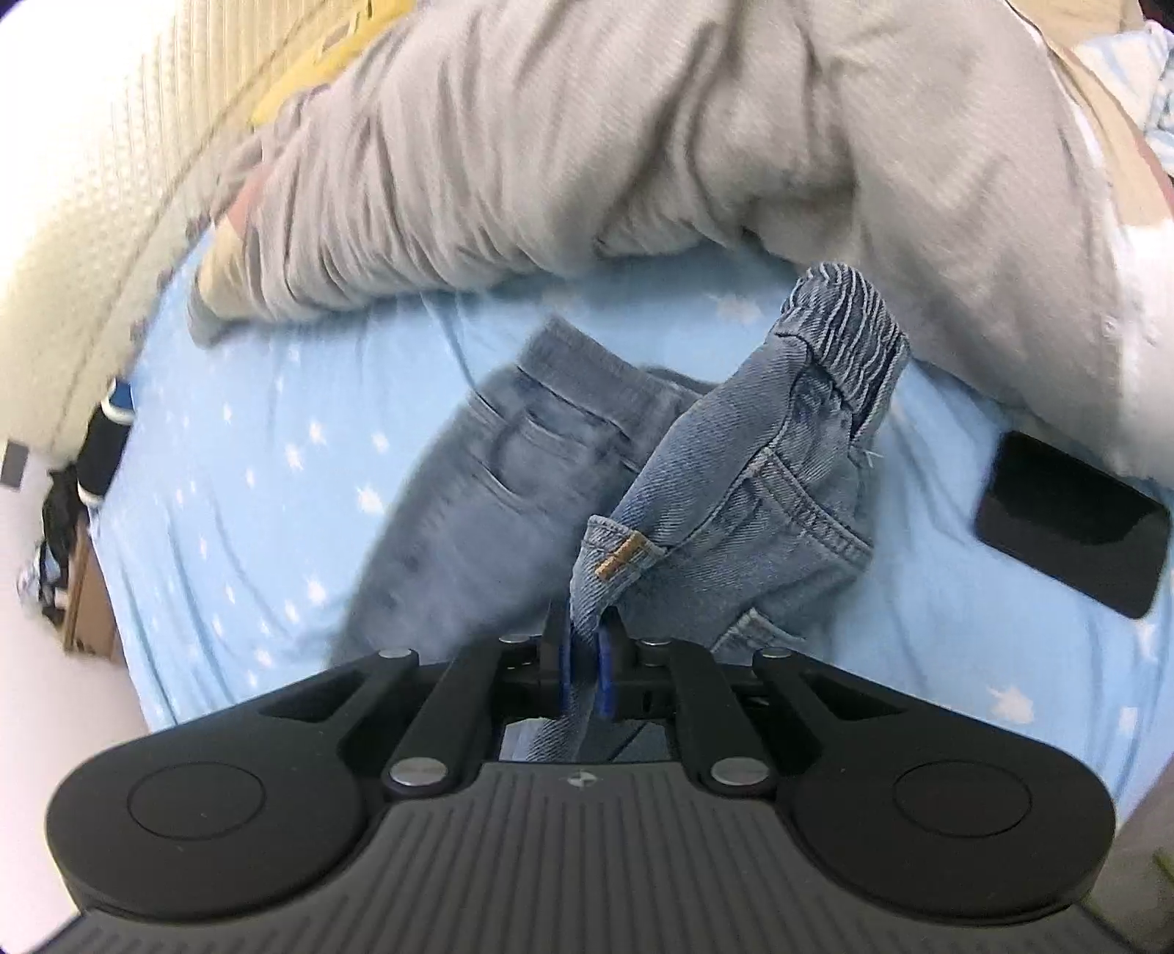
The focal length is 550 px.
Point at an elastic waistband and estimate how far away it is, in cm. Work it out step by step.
Position in the image: (569, 362)
Endpoints: (587, 411), (620, 358)
Size in the image = sqrt((620 - 587)**2 + (411 - 358)**2) = 62 px
Real size ~ 3.9 cm
Depth = focal length * real size / size in the image = 550 * 3.9 / 62 = 34.6 cm
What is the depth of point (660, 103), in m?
0.211
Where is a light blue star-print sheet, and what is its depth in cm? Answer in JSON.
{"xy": [275, 448], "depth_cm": 55.7}
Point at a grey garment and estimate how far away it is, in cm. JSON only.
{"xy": [478, 544], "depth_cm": 34.0}
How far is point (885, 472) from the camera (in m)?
0.275
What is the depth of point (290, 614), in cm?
47.3
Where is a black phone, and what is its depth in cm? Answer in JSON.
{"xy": [1054, 511], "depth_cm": 21.5}
